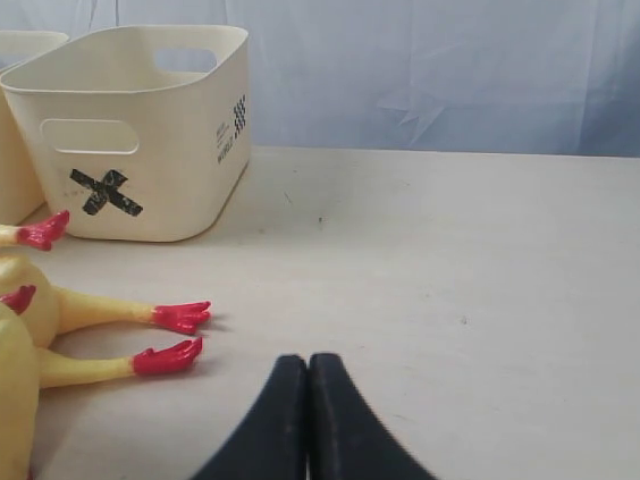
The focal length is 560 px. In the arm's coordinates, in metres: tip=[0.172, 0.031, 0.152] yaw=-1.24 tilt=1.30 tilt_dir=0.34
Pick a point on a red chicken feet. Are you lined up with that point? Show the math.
Red chicken feet: pixel (39, 235)
Spot straight below the gripper: below the image
Error right in the image ≈ -0.157 m
Error up in the image ≈ 0.192 m
Image right, in the arm's axes = (cos(yaw), sin(yaw)) = (cos(-1.24), sin(-1.24)) = (0.325, -0.946)
Image up, in the arm's axes = (-sin(yaw), cos(yaw)) = (0.946, 0.325)
Move = error right · image right + error up · image up = -0.157 · (0.325, -0.946) + 0.192 · (0.946, 0.325) = (0.131, 0.211) m
Target = tip + move = (0.172, 0.031) + (0.131, 0.211) = (0.303, 0.242) m
Length of the move = √(0.131² + 0.211²) = 0.248 m
Lined up (within 0.02 m)? 0.248 ≥ 0.02, so no
